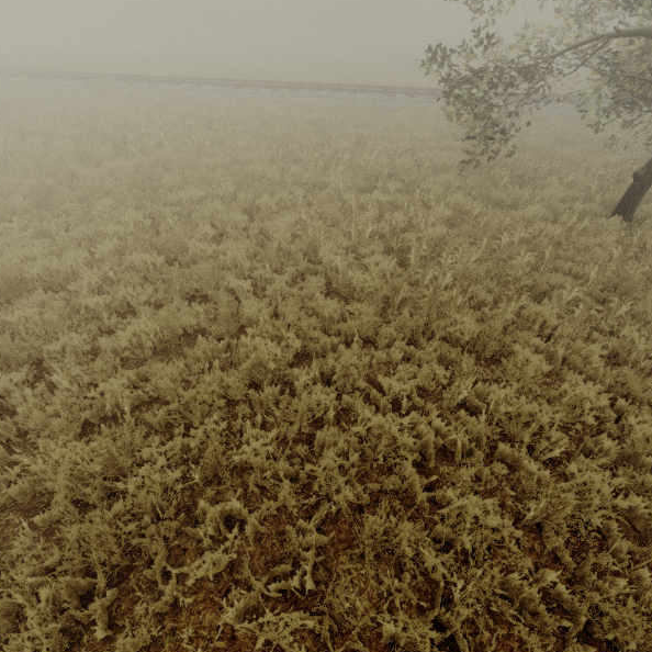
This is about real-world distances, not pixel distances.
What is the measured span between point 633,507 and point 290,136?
13.4 m

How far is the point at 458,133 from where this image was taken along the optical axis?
48.5 feet

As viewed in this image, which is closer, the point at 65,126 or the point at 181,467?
the point at 181,467

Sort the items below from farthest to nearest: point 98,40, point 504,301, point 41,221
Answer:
point 98,40 > point 41,221 > point 504,301

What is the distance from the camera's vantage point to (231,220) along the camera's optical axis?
7956 millimetres

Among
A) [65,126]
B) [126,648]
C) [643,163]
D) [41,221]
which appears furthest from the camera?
[65,126]

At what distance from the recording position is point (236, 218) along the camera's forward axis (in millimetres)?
7593

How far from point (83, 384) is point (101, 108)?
15.9 meters

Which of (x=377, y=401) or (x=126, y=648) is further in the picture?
(x=377, y=401)

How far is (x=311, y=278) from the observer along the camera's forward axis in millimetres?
6517

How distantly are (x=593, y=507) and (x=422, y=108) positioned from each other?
19830 mm

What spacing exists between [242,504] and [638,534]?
13.6 ft

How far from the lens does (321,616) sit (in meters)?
2.99

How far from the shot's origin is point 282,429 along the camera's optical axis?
4.33 m

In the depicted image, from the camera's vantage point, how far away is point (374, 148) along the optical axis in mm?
11801

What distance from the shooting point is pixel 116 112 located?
1516 centimetres

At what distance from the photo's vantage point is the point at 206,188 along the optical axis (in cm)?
923

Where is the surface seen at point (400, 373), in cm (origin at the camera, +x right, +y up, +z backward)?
(103, -66, -497)

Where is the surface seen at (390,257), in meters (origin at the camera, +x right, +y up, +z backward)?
(1.23, 1.32, -6.74)

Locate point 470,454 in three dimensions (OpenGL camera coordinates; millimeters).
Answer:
(1715, -1532, -4270)

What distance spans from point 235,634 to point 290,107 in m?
19.8

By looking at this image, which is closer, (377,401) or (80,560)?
(80,560)

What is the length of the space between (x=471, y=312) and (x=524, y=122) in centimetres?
1530
